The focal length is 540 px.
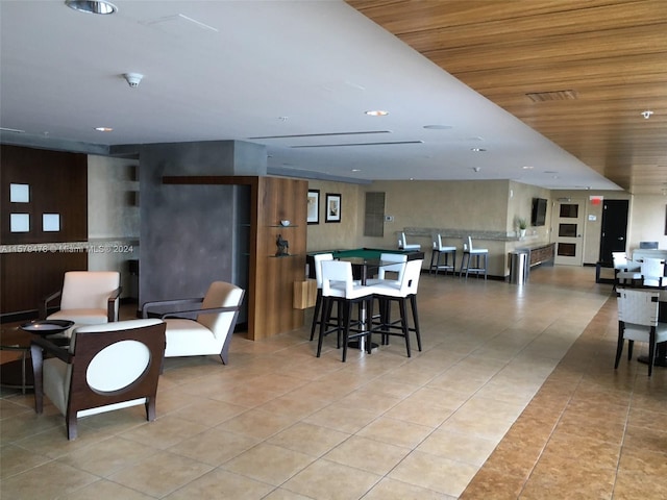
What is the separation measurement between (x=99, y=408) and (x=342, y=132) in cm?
363

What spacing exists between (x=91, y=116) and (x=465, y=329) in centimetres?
518

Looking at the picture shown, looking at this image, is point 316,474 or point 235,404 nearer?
point 316,474

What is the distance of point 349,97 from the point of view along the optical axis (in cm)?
399

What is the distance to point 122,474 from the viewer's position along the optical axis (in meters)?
3.15

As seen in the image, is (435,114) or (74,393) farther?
(435,114)

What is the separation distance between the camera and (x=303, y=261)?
7.04 metres

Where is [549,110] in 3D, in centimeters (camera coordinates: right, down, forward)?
(140, -90, 352)

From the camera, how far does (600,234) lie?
17031 millimetres

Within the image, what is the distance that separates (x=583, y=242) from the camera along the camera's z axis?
57.1ft

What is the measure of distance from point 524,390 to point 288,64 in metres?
3.53

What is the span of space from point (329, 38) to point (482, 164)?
689 centimetres

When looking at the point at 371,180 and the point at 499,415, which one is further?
the point at 371,180

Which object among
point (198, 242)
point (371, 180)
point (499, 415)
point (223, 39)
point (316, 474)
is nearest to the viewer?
point (223, 39)

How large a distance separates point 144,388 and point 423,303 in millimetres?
6132

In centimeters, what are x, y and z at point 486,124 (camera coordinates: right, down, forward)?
(141, -116, 501)

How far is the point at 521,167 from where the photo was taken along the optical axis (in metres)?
9.46

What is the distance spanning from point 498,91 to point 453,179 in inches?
422

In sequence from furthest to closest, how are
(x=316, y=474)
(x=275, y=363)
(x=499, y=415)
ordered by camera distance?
(x=275, y=363), (x=499, y=415), (x=316, y=474)

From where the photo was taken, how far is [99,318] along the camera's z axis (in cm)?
553

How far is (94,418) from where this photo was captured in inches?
157

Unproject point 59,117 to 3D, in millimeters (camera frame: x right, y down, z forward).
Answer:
(-2656, -1290, 5285)

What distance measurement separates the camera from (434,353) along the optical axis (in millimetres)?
6051
